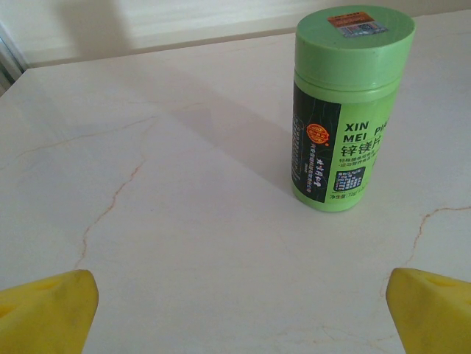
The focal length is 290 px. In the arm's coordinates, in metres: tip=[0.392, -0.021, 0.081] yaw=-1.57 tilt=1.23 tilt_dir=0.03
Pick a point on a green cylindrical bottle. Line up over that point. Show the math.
Green cylindrical bottle: at (346, 110)
Where the gripper would land: (253, 343)
Offset right in the image ≈ 0.050 m
Offset up in the image ≈ 0.072 m
Image right, in the arm's axes = (cos(yaw), sin(yaw)) = (cos(-1.57), sin(-1.57)) = (0.001, -1.000)
Image up, in the arm's axes = (-sin(yaw), cos(yaw)) = (1.000, 0.001)
Move = offset right × image right + offset up × image up = 0.050 × (0.001, -1.000) + 0.072 × (1.000, 0.001) = (0.072, -0.050) m
Target = tip + move = (0.392, -0.021) + (0.072, -0.050) = (0.464, -0.071) m
Length of the move = √(0.072² + (-0.050)²) = 0.088 m
Lined up before the move (within 0.02 m)? 0.088 ≥ 0.02, so no
